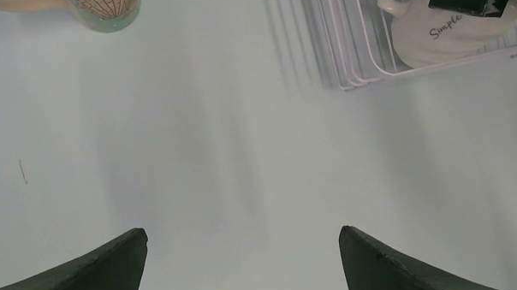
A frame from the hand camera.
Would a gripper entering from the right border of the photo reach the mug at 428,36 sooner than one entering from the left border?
yes

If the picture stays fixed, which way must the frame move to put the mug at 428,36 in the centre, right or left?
right

